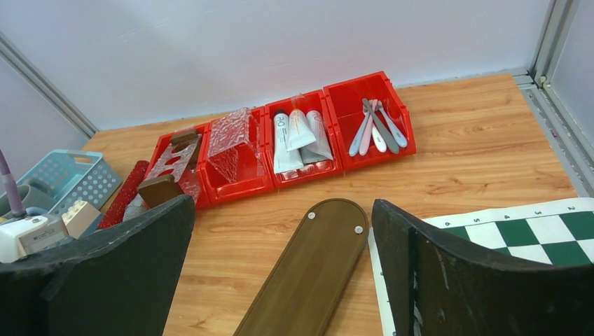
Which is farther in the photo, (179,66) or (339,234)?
(179,66)

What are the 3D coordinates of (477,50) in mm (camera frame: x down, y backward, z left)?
(-232, -596, -367)

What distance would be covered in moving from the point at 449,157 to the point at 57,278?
527 millimetres

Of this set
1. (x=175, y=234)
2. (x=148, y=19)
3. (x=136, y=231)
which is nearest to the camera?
(x=136, y=231)

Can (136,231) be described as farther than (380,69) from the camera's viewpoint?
No

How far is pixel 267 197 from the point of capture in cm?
54.7

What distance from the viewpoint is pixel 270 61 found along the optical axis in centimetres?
68.5

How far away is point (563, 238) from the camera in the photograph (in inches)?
14.24

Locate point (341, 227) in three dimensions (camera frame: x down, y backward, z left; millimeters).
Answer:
(87, -432, -68)

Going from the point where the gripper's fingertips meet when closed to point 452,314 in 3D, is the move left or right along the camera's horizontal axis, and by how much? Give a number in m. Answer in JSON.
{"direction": "right", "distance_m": 0.045}

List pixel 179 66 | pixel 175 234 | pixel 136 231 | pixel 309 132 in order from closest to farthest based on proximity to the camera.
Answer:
pixel 136 231, pixel 175 234, pixel 309 132, pixel 179 66

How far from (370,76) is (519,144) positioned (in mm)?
272

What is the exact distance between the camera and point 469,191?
44.0cm

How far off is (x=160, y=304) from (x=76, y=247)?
0.139ft

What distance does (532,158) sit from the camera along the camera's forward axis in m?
0.447

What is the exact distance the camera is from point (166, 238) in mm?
116

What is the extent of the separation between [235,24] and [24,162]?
67.4cm

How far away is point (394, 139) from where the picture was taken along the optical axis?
1.584 feet

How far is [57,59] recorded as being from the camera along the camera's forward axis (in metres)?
0.774

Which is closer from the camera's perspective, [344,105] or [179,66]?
[344,105]

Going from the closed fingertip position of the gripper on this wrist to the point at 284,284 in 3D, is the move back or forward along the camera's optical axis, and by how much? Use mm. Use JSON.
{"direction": "forward", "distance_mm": 250}

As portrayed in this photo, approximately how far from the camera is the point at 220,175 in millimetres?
555

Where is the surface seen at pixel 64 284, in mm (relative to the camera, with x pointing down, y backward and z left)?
(26, -65, 50)

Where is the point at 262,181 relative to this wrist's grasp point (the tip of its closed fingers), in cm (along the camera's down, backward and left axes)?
(0.8, -37.3, 4.9)

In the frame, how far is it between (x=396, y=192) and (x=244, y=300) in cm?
28.2

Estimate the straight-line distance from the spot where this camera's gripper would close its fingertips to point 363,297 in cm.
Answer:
29.4

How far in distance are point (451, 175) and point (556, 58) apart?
0.339m
